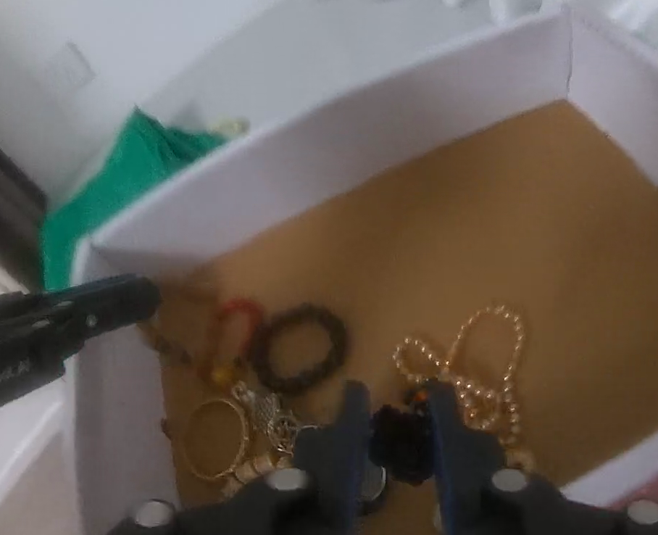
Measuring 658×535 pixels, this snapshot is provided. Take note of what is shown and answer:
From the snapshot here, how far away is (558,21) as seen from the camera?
28.7cm

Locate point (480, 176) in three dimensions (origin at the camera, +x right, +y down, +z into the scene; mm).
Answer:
(122, -75, 342)

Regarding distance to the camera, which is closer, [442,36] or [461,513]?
[461,513]

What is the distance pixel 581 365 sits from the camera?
236mm

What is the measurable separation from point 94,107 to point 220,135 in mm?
389

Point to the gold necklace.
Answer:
[485,362]

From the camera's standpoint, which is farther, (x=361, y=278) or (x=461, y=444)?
(x=361, y=278)

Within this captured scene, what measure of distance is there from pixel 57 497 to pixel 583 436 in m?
1.62

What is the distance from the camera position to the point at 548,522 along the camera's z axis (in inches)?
2.36

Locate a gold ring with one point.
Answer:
[217, 438]

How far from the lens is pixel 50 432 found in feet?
4.22

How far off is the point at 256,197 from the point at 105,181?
0.33 m

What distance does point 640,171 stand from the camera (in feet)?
0.93

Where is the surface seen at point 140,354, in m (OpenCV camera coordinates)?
(-0.165, 0.073, 0.356)

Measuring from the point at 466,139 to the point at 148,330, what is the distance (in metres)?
0.33

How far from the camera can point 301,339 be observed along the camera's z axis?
1.078 ft

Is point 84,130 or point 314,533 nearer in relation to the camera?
point 314,533

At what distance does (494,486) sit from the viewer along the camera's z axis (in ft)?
0.24

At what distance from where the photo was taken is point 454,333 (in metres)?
0.28
